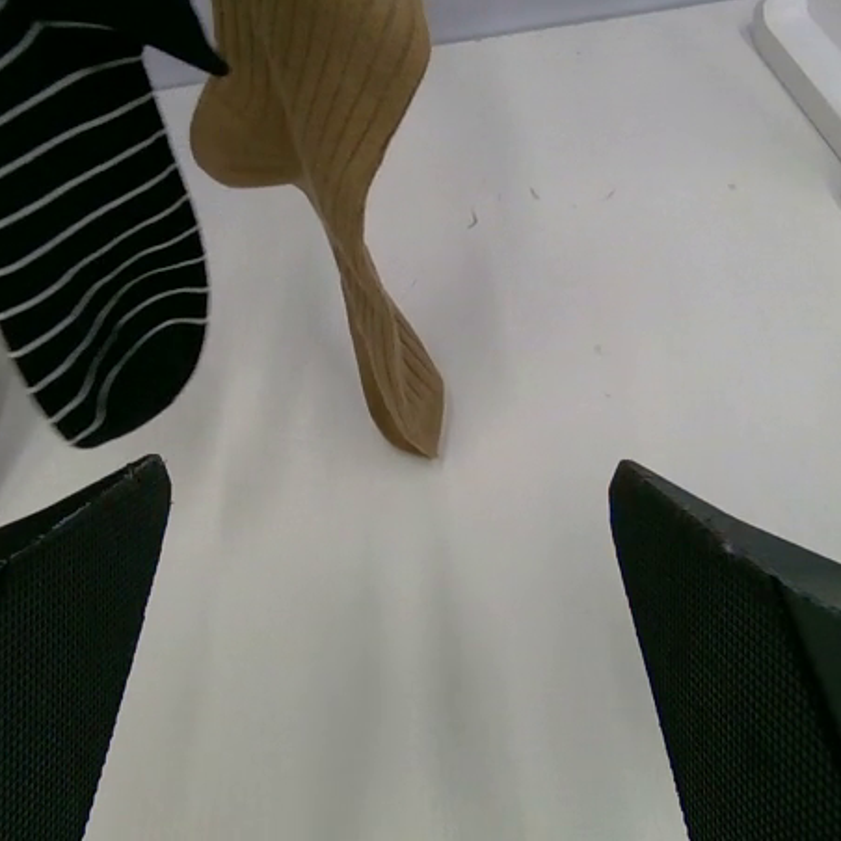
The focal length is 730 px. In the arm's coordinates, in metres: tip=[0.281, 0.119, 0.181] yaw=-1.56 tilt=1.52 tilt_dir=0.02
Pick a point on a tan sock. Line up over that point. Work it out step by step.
Tan sock: pixel (320, 26)
Spot straight below the gripper: (471, 694)
Gap right in the image ≈ -0.011 m
Gap up in the image ≈ 0.108 m
Image right, in the arm's axes = (cos(yaw), sin(yaw)) = (cos(-1.56), sin(-1.56)) = (0.011, -1.000)
Image up, in the arm's axes = (-sin(yaw), cos(yaw)) = (1.000, 0.011)
Move = gap right × image right + gap up × image up = -0.011 × (0.011, -1.000) + 0.108 × (1.000, 0.011) = (0.108, 0.012) m
New position = tip + move = (0.281, 0.119) + (0.108, 0.012) = (0.389, 0.131) m
Distance to move = √(0.108² + 0.012²) = 0.109 m
Lined up already (within 0.02 m)? 0.109 ≥ 0.02, so no
